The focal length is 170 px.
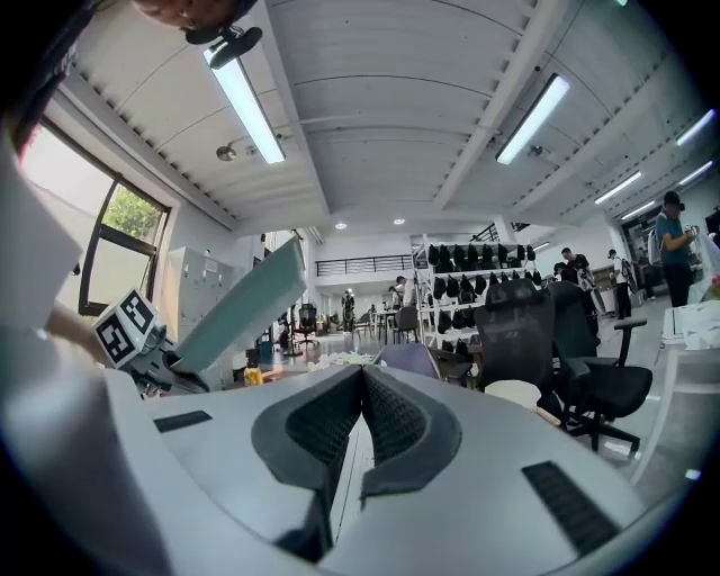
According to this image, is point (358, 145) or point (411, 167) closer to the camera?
point (358, 145)

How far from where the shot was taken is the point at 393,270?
5.594 metres

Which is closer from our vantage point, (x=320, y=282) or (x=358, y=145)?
(x=358, y=145)

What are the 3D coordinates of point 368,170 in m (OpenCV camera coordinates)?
(0.093, -1.534, 2.085)

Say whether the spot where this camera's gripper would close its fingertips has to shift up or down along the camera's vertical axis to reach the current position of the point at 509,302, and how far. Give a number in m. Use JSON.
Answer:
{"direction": "down", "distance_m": 0.074}

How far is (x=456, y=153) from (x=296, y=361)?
414.3cm

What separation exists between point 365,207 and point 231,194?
2.214 metres

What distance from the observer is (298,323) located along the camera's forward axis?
4.496 metres

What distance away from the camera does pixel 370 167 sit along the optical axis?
6.629ft

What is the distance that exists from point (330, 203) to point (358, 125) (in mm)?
1475

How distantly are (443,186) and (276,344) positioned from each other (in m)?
5.027

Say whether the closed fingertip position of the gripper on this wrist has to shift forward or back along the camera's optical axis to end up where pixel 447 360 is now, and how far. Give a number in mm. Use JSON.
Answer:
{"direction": "forward", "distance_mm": 1405}

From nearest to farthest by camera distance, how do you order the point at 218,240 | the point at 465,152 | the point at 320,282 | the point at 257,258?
the point at 465,152 < the point at 218,240 < the point at 257,258 < the point at 320,282

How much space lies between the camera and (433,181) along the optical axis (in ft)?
7.567

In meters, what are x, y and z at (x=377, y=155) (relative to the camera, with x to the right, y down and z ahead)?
(0.197, -1.581, 1.834)

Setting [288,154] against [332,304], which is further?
[332,304]

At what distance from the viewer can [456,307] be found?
1.916 meters

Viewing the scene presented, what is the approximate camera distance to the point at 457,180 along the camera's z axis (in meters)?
2.006

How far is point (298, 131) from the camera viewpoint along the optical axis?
1.228 meters

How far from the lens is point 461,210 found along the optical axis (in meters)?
2.785

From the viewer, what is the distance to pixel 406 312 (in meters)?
2.977

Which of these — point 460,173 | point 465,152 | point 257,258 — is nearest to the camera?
point 465,152

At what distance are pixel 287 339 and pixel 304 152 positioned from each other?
13.533ft

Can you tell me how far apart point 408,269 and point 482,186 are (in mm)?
3594

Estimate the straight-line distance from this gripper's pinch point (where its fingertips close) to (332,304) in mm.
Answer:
6004

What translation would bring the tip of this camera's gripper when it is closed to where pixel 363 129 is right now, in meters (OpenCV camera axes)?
(0.032, -1.683, 1.352)

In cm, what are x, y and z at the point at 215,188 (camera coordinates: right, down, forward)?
(-218.3, -140.7, 188.4)
